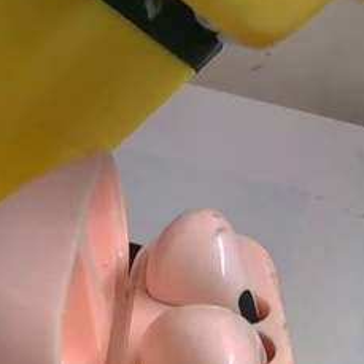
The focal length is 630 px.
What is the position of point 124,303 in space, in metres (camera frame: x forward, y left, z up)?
(0.077, 0.007, -0.015)

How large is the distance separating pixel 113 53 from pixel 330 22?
58.7 cm

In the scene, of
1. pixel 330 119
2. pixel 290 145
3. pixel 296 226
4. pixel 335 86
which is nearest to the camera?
pixel 296 226

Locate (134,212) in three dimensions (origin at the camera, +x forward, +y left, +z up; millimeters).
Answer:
(426, 32, -21)

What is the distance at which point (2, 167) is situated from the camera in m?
0.100

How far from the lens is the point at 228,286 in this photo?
77 mm

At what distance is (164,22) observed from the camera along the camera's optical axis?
136 millimetres

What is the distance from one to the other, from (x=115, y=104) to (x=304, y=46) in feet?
1.955

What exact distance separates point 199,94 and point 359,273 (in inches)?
11.40

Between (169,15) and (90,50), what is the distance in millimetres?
25

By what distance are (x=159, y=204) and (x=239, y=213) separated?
0.058 meters

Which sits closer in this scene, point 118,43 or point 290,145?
point 118,43

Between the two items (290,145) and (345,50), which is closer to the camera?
(290,145)

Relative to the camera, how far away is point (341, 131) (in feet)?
2.051

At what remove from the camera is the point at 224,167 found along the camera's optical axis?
20.02 inches

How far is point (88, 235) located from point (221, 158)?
45.4 cm

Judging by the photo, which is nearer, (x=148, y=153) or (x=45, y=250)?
(x=45, y=250)

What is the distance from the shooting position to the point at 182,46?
0.451 feet

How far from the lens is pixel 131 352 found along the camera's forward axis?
68mm

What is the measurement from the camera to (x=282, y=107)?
65.1 centimetres

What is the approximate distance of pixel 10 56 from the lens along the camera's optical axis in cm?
10.8

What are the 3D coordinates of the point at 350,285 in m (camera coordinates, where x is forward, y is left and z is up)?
(0.398, -0.109, -0.067)

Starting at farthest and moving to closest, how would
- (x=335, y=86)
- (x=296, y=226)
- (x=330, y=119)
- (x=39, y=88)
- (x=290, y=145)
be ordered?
(x=335, y=86), (x=330, y=119), (x=290, y=145), (x=296, y=226), (x=39, y=88)
